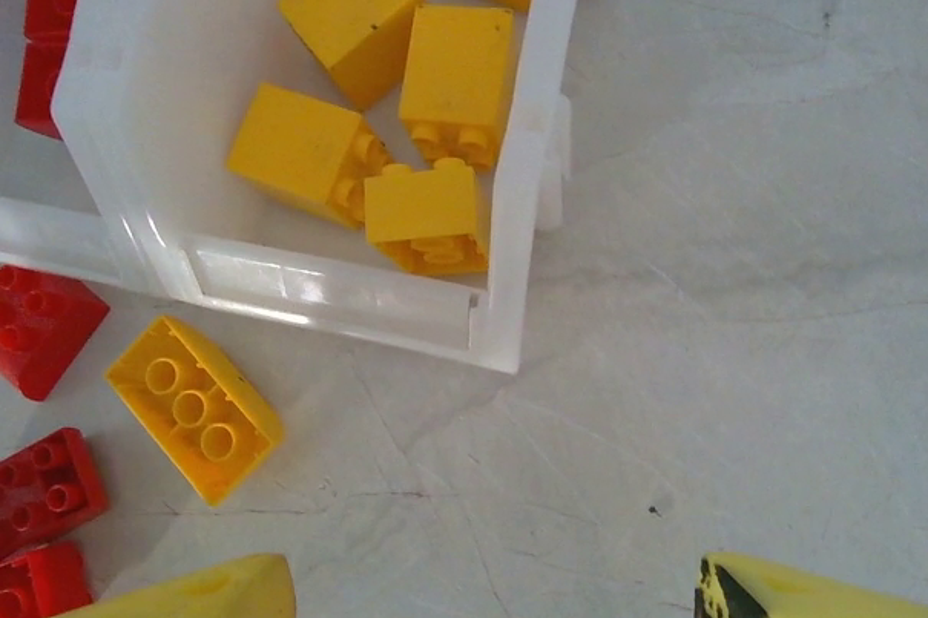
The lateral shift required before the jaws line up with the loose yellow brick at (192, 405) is 104 mm to the left.
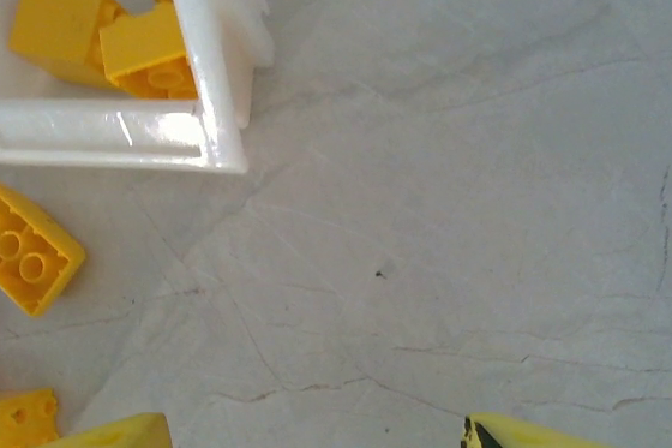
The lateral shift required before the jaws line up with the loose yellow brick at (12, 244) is 134 mm to the left.
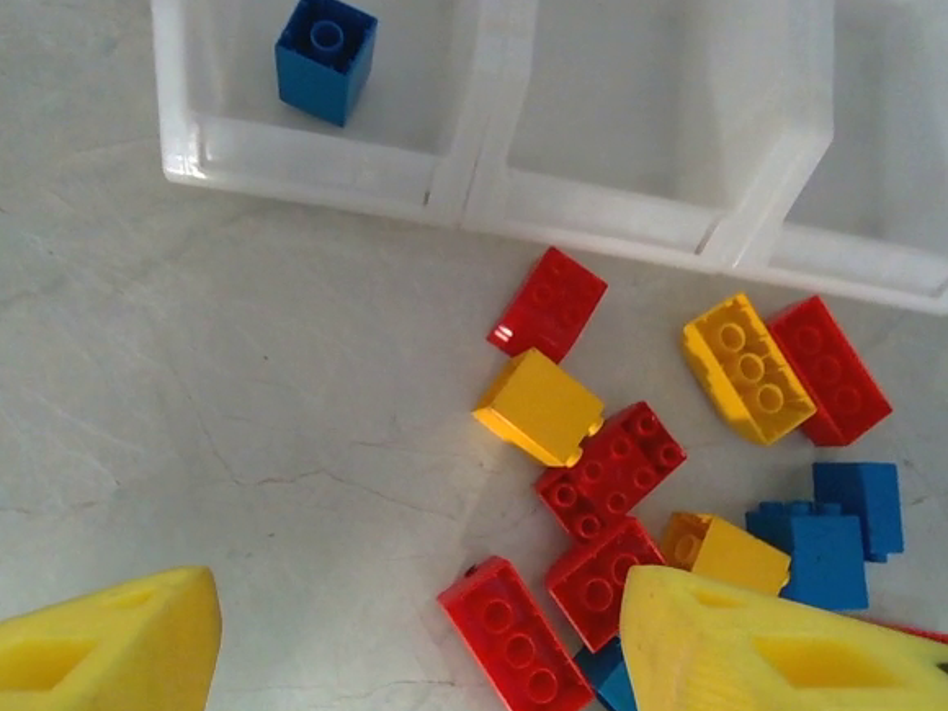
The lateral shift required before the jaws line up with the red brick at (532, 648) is 45 mm to the right.
